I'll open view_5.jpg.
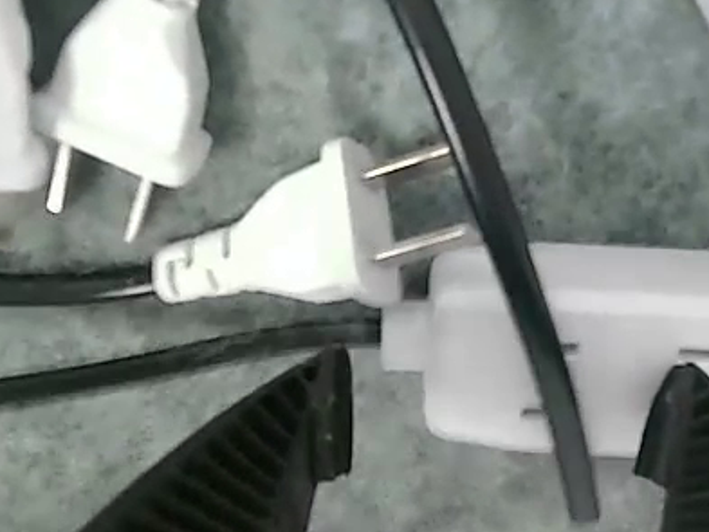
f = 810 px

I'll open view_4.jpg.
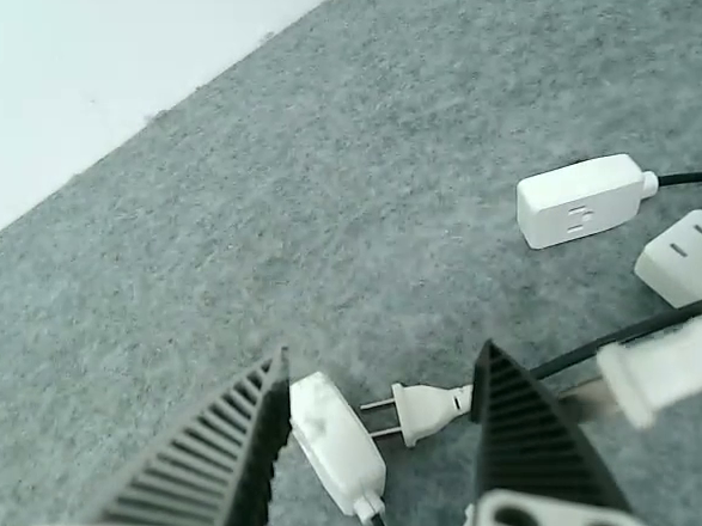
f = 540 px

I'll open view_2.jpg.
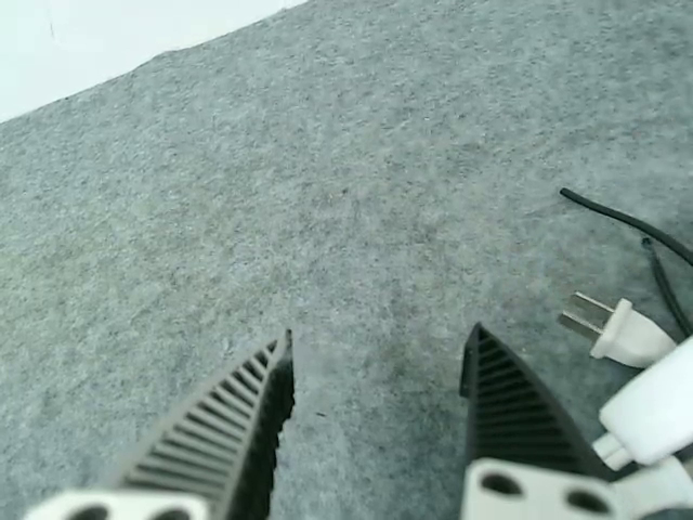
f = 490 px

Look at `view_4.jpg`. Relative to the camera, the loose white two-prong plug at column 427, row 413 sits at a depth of 0.21 metres.
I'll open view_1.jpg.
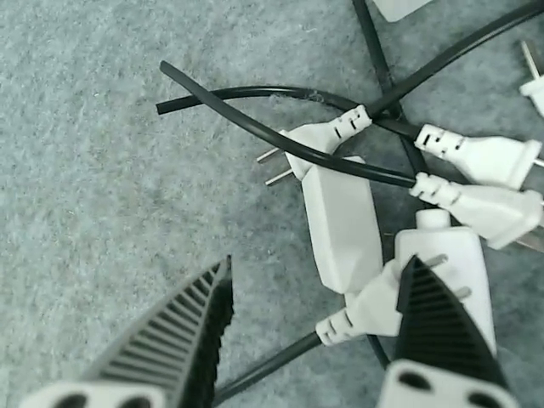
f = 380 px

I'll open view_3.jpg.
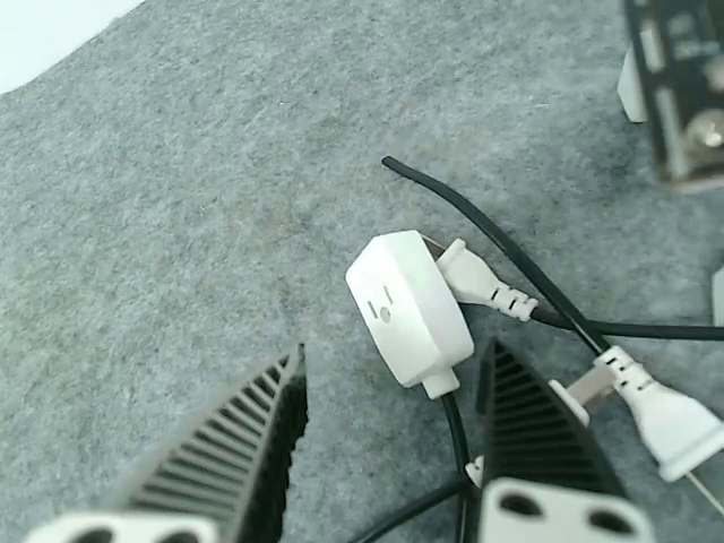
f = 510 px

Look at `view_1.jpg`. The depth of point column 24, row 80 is 0.22 metres.
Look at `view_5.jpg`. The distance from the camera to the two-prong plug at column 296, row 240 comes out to 0.12 metres.
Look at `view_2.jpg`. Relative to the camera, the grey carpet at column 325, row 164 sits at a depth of 0.24 metres.
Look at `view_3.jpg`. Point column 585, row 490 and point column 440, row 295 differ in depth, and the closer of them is point column 585, row 490.
